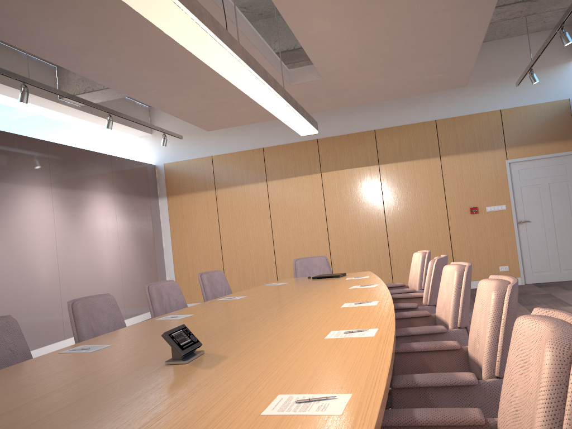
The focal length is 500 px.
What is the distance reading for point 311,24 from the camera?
441 centimetres

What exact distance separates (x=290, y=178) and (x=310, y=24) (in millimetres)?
5224

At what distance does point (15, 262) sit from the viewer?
6.46 metres

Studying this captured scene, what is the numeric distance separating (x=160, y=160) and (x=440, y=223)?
570 cm

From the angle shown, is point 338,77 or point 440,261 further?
point 338,77

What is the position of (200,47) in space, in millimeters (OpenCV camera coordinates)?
(-503, -978, 2906)

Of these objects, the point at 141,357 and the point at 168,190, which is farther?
the point at 168,190

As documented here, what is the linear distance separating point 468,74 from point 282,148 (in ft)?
13.2

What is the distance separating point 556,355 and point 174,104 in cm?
592

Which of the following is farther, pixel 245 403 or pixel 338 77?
pixel 338 77

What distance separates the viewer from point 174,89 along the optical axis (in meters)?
5.77

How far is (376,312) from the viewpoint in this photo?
2859 millimetres

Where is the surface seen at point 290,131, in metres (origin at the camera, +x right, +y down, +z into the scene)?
(0.08, -1.60, 9.56)

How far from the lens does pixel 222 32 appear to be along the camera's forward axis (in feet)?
9.68

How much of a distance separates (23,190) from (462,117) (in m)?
7.13

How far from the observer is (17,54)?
6.92m

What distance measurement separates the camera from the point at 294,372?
178 centimetres

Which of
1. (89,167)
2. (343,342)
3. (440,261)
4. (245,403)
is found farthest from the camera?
(89,167)

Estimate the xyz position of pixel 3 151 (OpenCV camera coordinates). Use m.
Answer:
(-3.70, -0.82, 6.47)

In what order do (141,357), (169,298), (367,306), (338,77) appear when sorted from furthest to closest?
(338,77) > (169,298) > (367,306) > (141,357)

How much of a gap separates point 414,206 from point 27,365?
7.47 m

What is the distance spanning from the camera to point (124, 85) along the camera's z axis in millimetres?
5441

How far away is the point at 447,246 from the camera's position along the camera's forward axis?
8780mm
